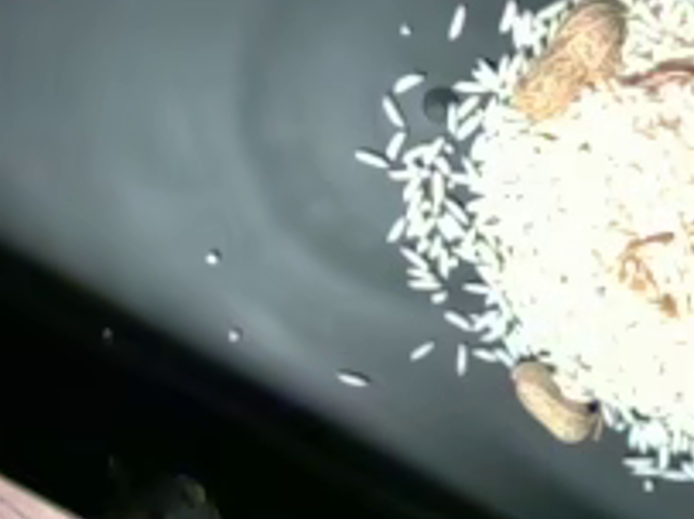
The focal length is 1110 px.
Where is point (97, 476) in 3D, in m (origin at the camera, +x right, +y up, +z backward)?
(-0.046, -0.041, -0.237)

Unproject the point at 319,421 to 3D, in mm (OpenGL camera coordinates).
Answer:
(-5, -35, -256)

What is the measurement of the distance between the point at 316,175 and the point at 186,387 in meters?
0.06

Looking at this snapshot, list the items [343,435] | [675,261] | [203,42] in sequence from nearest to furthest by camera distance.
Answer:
[675,261]
[203,42]
[343,435]

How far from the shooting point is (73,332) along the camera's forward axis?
26.5cm

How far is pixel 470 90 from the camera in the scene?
0.22m

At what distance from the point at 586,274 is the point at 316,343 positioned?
0.203 feet

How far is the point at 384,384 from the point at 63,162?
0.271 feet

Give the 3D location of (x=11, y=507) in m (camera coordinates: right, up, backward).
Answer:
(-0.075, -0.056, -0.290)

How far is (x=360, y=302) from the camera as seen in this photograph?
0.24 meters

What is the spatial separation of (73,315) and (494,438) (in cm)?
9.6

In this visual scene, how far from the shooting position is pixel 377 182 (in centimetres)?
23.3

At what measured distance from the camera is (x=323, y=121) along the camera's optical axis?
9.15 inches

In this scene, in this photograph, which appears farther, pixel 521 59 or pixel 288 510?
pixel 288 510

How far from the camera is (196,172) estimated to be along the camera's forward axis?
24.5cm

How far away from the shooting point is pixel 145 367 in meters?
0.26

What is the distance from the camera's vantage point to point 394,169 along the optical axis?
231 millimetres

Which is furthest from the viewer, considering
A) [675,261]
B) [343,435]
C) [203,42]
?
[343,435]

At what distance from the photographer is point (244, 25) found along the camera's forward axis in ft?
0.76

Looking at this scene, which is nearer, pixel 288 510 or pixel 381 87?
pixel 381 87

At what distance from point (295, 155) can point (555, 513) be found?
0.10 meters

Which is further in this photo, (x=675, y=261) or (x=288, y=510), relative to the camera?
(x=288, y=510)

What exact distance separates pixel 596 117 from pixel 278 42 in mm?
66
